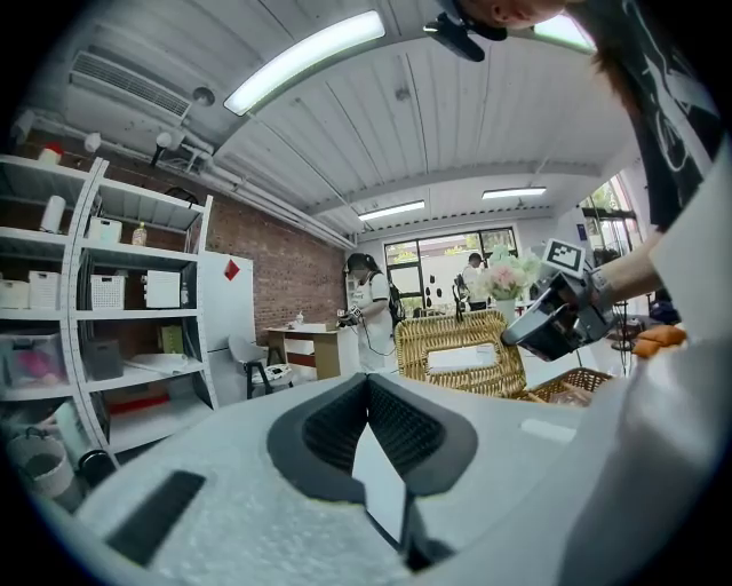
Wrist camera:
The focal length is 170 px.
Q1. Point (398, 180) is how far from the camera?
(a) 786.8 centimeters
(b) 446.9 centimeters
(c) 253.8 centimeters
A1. (c) 253.8 centimeters

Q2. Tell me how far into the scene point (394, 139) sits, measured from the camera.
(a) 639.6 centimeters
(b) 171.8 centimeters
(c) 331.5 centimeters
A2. (b) 171.8 centimeters

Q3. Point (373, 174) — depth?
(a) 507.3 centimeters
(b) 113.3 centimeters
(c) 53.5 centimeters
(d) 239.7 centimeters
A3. (d) 239.7 centimeters

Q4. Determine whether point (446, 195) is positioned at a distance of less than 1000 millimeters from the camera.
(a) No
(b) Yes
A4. (a) No

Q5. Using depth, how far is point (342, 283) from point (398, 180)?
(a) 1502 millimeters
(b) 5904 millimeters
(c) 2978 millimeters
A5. (c) 2978 millimeters

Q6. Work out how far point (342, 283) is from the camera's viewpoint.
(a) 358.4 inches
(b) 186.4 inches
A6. (b) 186.4 inches

